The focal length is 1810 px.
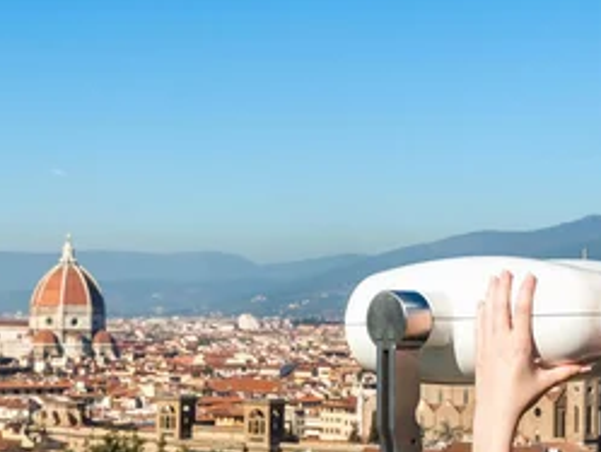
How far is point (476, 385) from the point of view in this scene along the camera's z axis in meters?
1.21

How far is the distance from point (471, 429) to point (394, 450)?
0.06 m

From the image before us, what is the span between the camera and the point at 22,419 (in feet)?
209

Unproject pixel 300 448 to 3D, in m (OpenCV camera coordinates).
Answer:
(0.00, 7.08, 57.54)

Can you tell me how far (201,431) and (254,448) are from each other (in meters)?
5.22

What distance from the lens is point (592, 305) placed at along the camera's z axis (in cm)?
121

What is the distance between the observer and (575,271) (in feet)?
4.06

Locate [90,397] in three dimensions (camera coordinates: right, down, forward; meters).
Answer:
(-8.94, 7.30, 77.14)

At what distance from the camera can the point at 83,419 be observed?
64.0 metres

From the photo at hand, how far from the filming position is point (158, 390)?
76646 millimetres

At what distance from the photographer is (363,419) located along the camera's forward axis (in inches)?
2429

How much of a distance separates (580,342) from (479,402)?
0.27 ft

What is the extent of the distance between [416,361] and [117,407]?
70617 mm

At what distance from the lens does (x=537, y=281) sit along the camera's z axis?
1209mm

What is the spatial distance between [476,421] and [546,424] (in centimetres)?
4832

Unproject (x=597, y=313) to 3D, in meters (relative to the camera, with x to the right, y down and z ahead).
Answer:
(0.20, 0.06, 1.21)

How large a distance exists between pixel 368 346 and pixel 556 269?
140mm

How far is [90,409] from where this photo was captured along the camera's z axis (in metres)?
68.2
